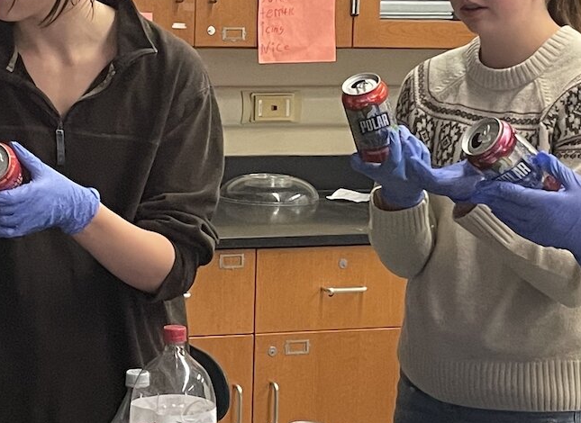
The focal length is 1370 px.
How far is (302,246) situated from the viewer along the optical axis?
3131 mm

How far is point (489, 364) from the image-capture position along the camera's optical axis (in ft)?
6.36

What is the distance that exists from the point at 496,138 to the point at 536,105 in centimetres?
47

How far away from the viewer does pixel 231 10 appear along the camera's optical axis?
328 centimetres

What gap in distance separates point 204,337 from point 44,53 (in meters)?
1.39

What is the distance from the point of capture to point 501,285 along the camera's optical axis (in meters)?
1.96

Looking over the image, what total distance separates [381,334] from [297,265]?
0.90 feet

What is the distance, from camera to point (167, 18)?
3218mm

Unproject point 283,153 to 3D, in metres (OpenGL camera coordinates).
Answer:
(-0.02, 0.16, -3.70)

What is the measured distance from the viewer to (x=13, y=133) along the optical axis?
5.69 feet

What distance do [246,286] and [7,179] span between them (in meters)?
1.77

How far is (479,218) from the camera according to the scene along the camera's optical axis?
186 cm

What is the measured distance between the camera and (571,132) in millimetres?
1870

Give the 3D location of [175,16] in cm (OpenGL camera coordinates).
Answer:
(-27, 46, -323)

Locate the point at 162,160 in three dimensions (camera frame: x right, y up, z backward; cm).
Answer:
(-17, 7, -176)

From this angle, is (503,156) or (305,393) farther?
(305,393)

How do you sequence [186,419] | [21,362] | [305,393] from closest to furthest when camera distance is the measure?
[186,419] < [21,362] < [305,393]

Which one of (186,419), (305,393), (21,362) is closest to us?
(186,419)

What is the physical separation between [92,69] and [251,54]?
1.85 m

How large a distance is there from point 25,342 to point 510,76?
772 millimetres

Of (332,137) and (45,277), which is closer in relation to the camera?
(45,277)

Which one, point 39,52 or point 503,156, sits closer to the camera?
point 503,156

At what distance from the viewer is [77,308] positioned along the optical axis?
1727mm
